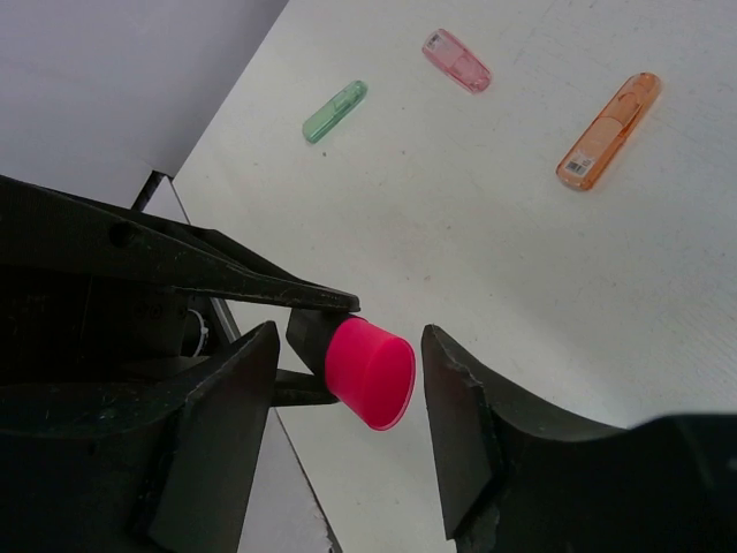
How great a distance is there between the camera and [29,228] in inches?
4.54

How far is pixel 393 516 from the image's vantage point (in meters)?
0.35

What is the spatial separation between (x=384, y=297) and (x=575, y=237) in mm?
162

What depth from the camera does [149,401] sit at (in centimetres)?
8.2

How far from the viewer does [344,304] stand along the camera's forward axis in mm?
161

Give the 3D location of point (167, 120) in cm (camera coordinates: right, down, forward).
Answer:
(-30.1, -24.3, 66.9)

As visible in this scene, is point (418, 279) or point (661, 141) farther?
point (418, 279)

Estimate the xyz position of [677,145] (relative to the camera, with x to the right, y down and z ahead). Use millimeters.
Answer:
(196, -87, 283)

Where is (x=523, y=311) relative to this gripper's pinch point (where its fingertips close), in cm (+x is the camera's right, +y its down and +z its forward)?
(11.6, 0.4, 17.1)

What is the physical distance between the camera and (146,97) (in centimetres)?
63.4

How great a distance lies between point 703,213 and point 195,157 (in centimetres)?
62.1

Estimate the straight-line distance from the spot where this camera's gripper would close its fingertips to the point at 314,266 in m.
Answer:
0.32

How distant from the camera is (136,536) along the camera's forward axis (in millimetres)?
64

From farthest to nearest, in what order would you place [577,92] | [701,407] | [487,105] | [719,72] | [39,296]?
[487,105]
[577,92]
[719,72]
[701,407]
[39,296]

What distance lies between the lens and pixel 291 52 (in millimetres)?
568

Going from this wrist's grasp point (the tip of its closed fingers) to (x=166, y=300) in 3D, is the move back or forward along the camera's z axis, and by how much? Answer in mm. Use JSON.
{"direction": "forward", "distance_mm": 34}

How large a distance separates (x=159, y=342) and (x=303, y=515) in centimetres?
28.4

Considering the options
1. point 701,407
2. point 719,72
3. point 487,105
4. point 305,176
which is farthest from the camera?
point 305,176

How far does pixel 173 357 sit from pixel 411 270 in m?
0.24

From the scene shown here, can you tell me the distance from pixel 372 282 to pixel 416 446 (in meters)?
0.14

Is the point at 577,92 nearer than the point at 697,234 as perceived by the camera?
No

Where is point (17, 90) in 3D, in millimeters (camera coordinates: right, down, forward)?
(-436, -239, 554)

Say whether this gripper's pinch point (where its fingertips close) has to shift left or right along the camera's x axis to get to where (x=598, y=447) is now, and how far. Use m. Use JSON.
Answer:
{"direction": "right", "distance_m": 0.028}

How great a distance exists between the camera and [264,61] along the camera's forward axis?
60.4 cm

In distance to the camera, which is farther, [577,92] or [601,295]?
[577,92]

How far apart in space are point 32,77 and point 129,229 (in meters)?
0.59

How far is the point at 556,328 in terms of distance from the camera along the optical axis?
0.30 metres
